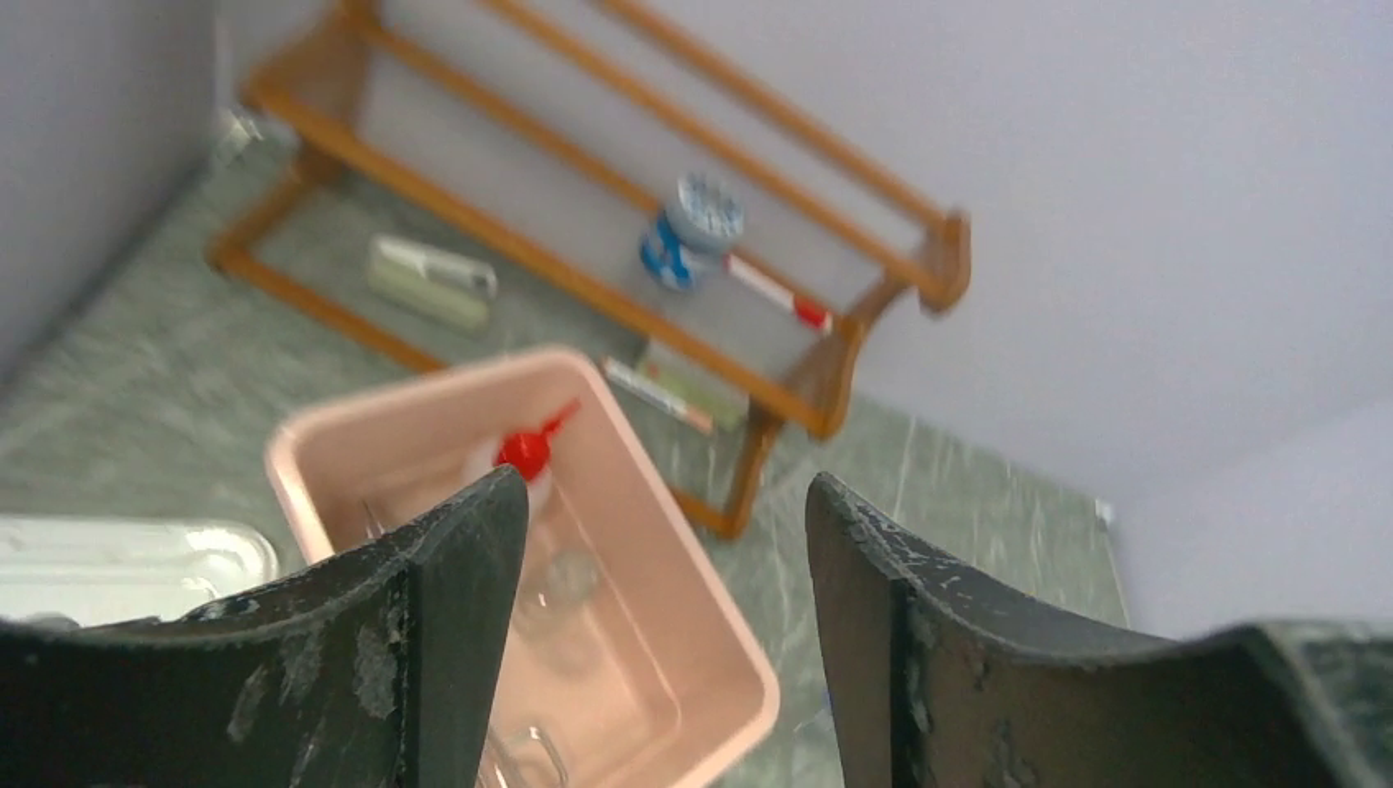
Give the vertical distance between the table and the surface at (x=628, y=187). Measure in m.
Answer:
Its height is 0.161 m.
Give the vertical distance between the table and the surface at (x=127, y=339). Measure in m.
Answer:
Its height is 0.000 m.
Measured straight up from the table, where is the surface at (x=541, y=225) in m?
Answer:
Its height is 0.088 m.
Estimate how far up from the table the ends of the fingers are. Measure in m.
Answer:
The tips are 0.421 m up.
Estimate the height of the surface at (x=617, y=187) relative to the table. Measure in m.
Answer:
Its height is 0.157 m.
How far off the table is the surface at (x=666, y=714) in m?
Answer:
Its height is 0.030 m.
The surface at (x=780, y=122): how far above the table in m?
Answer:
It's 0.285 m up.
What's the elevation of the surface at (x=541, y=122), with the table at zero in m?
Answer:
It's 0.156 m up.
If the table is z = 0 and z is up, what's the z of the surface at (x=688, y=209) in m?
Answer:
Its height is 0.221 m.
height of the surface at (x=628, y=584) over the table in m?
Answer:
Its height is 0.062 m.
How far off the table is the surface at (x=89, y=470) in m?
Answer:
Its height is 0.000 m.
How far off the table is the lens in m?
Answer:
The camera is at 0.542 m.
